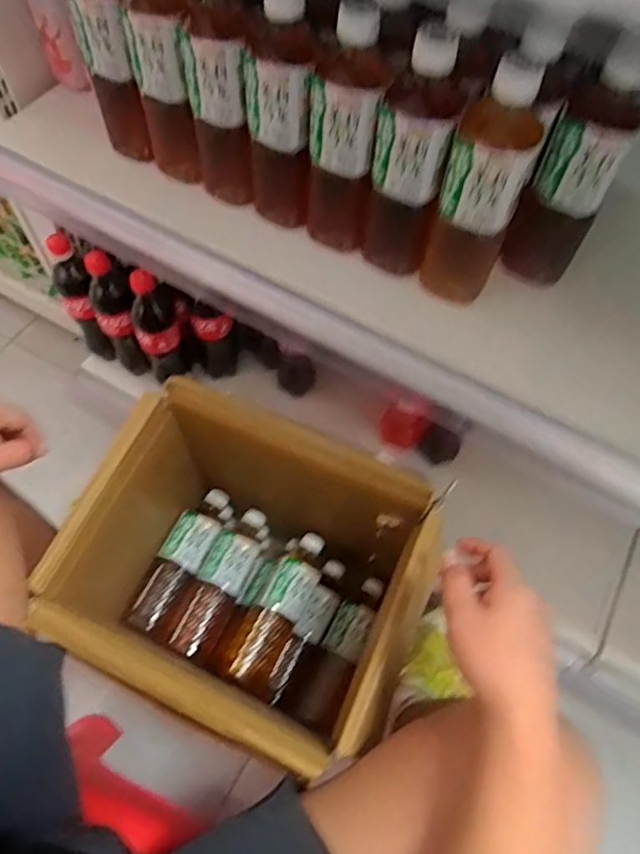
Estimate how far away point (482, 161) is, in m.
0.448
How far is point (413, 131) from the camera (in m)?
0.461
